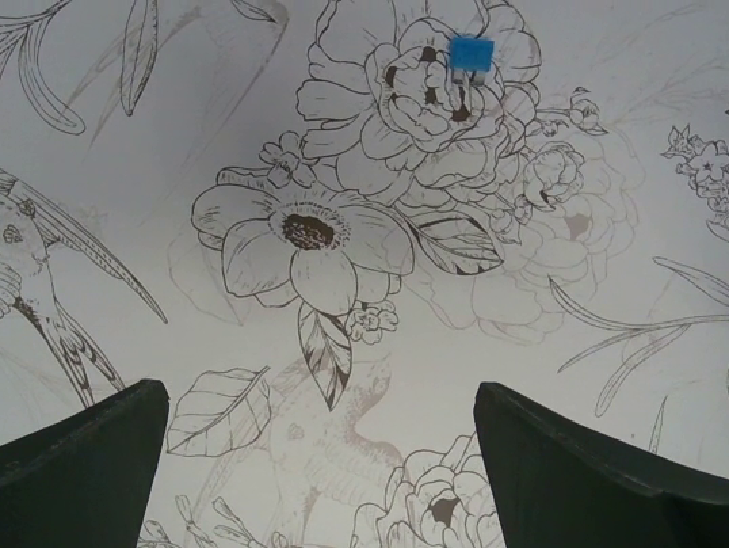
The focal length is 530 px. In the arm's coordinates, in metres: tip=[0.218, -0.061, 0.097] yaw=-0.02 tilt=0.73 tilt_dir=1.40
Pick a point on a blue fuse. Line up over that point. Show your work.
Blue fuse: at (470, 54)
Where the gripper would land: (284, 335)
Error right in the picture ≈ 0.083 m
Error up in the picture ≈ 0.123 m
Picture right, in the arm's axes = (cos(yaw), sin(yaw)) = (cos(-0.02), sin(-0.02)) = (1.000, -0.020)
Picture up, in the arm's axes = (-sin(yaw), cos(yaw)) = (0.020, 1.000)
Move = error right · picture right + error up · picture up = 0.083 · (1.000, -0.020) + 0.123 · (0.020, 1.000) = (0.085, 0.121) m
New position = tip + move = (0.218, -0.061) + (0.085, 0.121) = (0.303, 0.060) m
Distance to move = √(0.085² + 0.121²) = 0.148 m
Already lined up (within 0.02 m)? 0.148 ≥ 0.02, so no
